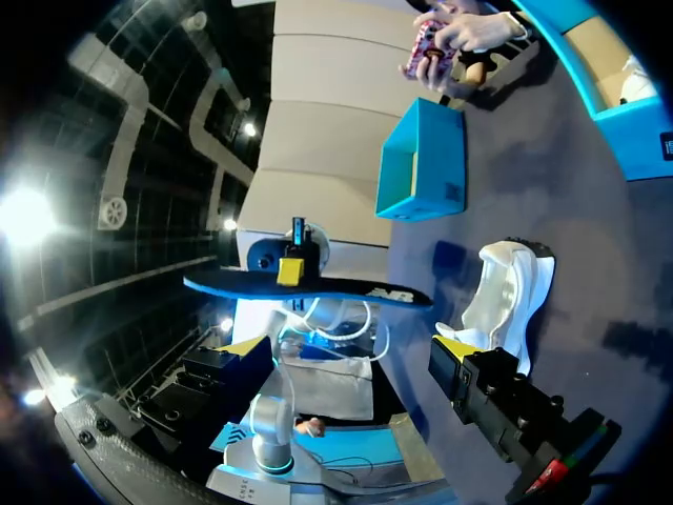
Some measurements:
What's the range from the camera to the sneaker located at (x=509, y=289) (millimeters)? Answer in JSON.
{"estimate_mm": 285}
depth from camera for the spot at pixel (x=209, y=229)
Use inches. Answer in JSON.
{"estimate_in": 190.9}
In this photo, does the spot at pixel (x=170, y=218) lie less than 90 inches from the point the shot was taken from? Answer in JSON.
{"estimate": false}
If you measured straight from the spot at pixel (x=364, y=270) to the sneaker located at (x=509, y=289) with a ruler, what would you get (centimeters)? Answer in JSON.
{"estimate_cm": 185.0}
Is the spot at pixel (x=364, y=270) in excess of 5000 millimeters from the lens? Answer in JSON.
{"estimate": false}
